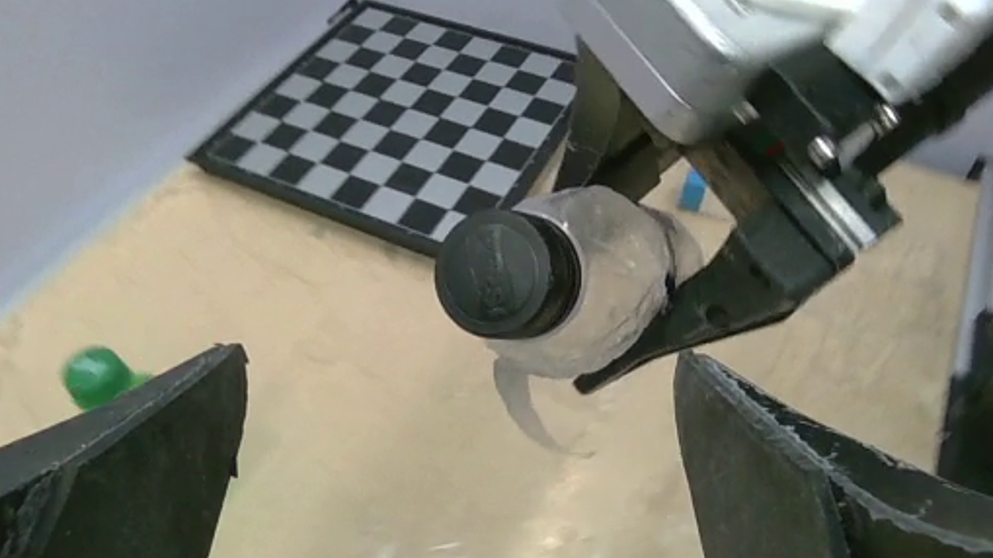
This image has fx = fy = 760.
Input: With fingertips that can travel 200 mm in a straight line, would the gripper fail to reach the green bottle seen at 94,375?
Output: Yes.
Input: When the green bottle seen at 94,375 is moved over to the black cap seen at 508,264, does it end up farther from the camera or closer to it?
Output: Closer.
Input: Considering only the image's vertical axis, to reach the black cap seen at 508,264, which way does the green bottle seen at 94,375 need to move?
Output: Up.
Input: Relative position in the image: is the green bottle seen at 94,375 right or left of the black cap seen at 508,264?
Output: Left.
